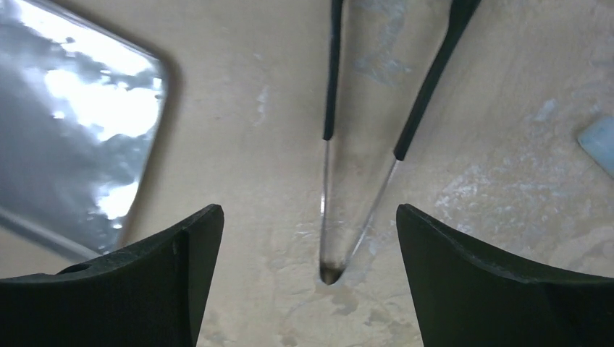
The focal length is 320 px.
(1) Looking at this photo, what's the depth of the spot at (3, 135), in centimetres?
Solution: About 24.4 centimetres.
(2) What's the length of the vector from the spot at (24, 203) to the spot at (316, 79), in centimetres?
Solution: approx 26.3 centimetres
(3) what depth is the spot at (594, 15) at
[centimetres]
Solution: It's roughly 18.6 centimetres from the lens.
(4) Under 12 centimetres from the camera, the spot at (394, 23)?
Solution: Nope.
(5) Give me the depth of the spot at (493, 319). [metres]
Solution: Approximately 0.071 metres.
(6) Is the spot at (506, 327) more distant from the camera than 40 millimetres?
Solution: Yep.
